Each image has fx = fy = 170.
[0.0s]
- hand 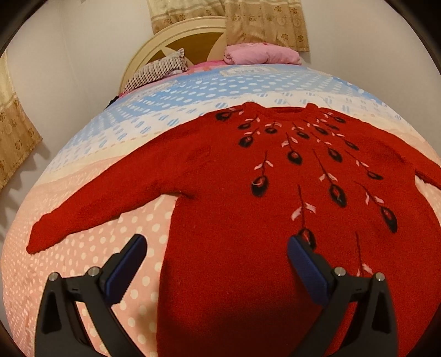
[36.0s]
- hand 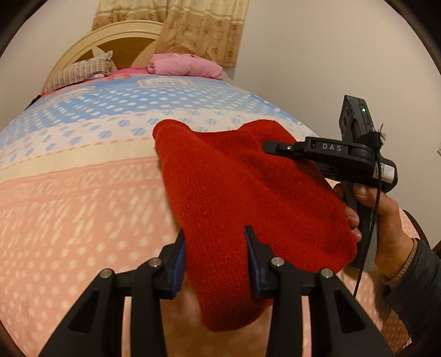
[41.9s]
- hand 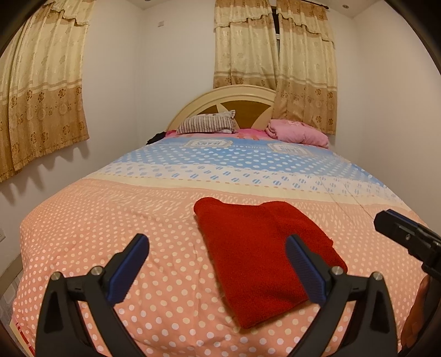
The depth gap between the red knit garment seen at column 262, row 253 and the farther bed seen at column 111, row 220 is 129 millimeters.
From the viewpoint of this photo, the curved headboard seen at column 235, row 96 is 1696 millimeters away.
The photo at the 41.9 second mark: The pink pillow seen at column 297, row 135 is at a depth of 1297 millimeters.
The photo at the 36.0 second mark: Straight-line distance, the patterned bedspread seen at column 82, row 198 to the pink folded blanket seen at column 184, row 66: 1169 millimeters.
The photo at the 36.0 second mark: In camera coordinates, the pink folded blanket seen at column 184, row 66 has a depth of 951 millimeters.
